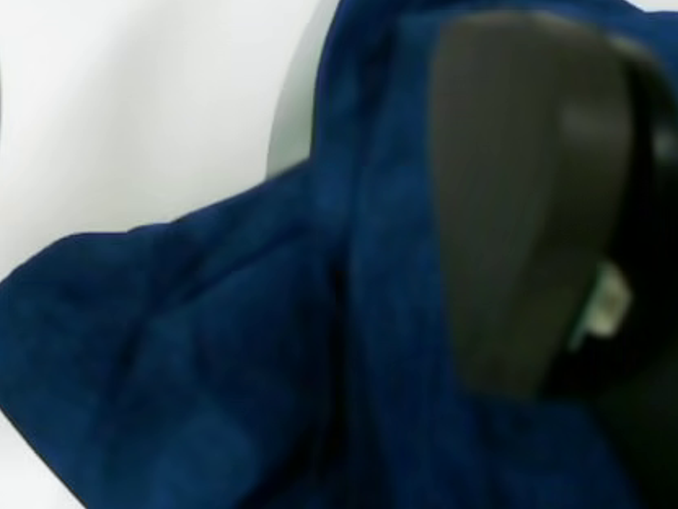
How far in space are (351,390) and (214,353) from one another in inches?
0.99

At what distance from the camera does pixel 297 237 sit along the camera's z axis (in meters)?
0.169

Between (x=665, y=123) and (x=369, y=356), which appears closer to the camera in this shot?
(x=665, y=123)

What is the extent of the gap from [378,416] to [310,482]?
19 mm

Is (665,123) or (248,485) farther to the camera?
(248,485)

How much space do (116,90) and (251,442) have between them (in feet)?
0.261

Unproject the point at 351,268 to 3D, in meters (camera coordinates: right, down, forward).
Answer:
(0.002, 0.002, 0.162)

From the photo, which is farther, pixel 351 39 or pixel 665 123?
pixel 351 39

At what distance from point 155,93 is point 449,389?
8.5 centimetres

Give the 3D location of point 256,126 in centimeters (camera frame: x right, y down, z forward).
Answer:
(-1.8, -2.8, 18.7)

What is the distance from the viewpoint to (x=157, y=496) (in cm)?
15.2

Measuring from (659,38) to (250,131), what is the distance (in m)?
0.085

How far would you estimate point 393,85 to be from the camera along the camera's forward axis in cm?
16.4

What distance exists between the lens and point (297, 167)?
18.0 centimetres

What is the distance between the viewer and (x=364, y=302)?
161mm

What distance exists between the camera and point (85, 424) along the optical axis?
0.583ft

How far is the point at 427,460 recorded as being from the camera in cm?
16.2

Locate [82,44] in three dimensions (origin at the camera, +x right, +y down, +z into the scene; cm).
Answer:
(-5.6, -4.5, 18.4)

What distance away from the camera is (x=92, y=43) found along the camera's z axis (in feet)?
0.605

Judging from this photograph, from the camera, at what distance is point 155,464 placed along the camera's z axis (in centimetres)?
15.4

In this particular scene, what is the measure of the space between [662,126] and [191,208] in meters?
0.122
